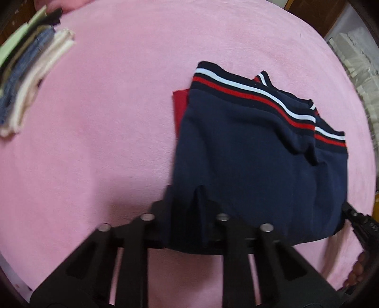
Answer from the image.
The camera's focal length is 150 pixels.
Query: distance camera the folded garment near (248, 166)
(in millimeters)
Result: 149 mm
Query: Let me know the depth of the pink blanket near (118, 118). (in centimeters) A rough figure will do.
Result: 17 cm
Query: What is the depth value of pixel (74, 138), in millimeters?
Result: 158 mm
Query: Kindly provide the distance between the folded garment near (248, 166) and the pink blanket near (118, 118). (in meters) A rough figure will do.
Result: 0.17 m
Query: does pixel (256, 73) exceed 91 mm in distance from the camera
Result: Yes
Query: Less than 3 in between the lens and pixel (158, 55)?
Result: No
